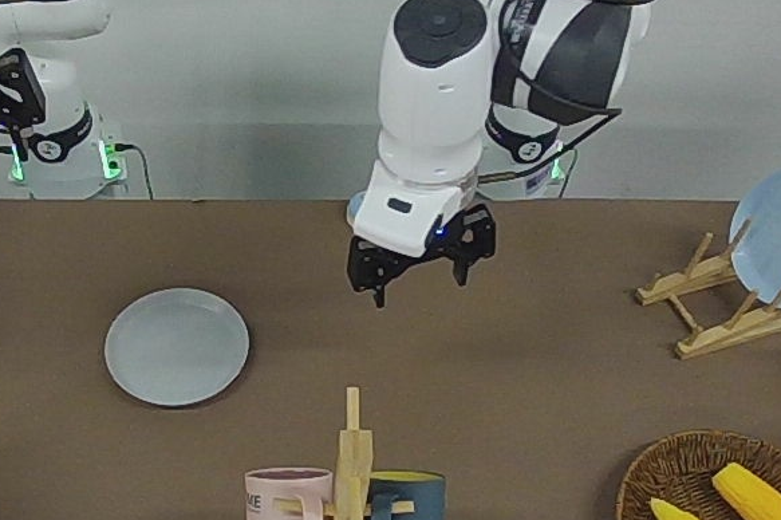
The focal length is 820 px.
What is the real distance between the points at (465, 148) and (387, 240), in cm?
9.9
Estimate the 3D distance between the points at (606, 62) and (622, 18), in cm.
4.3
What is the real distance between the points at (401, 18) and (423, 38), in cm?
2.8
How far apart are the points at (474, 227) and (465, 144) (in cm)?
16.8
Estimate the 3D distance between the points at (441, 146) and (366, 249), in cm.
17.0
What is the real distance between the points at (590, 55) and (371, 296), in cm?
33.2
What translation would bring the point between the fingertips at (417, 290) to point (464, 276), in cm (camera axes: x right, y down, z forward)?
4.8, -1.3, -1.8
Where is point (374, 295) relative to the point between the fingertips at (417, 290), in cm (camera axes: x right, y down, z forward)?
-5.0, 0.8, -2.5
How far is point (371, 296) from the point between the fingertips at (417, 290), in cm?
6.0
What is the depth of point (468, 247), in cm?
86.5
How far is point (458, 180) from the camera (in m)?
0.70
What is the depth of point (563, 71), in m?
0.64
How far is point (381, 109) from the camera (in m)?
0.67
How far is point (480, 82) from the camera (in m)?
0.63
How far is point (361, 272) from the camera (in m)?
0.82
